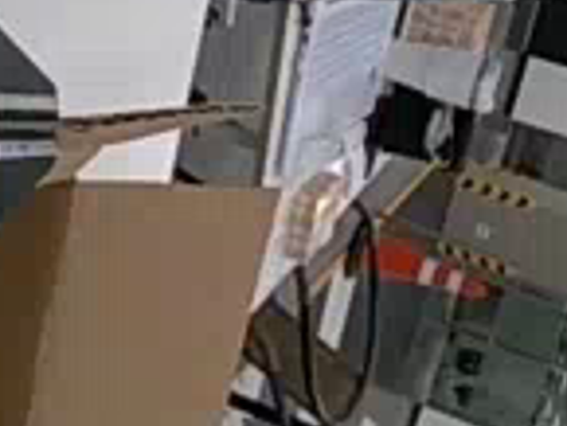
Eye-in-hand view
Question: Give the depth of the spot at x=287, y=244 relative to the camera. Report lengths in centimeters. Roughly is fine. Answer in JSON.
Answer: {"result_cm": 119}

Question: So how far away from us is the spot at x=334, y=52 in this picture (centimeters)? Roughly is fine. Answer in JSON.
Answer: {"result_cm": 111}

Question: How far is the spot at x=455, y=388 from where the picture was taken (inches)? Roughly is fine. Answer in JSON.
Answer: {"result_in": 453}

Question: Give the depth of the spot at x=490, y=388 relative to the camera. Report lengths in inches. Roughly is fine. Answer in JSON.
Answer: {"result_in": 445}

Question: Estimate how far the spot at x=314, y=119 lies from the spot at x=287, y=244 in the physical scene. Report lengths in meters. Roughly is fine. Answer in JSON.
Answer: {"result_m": 0.18}

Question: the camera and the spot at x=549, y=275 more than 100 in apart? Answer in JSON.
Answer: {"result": true}

